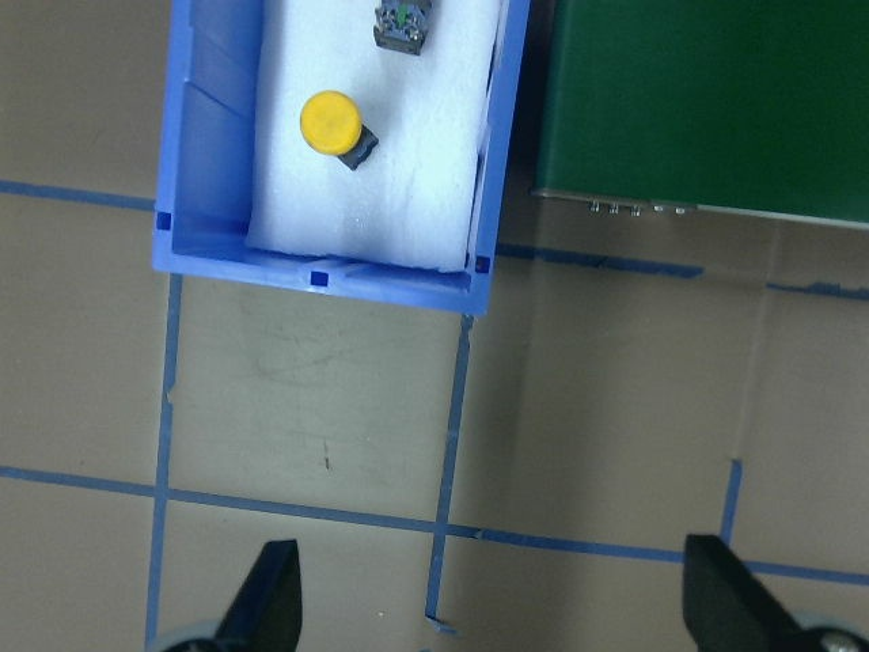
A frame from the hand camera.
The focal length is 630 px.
### If the image were mistakenly rotated a full 360 degrees, which side of centre would the blue bin seen at (207,152) land on, left or right?
left

### Bucketing x into two bins where bin 0 is the left half, which does the part of the blue bin seen at (207,152) fall in, column 0 or column 1?
column 0

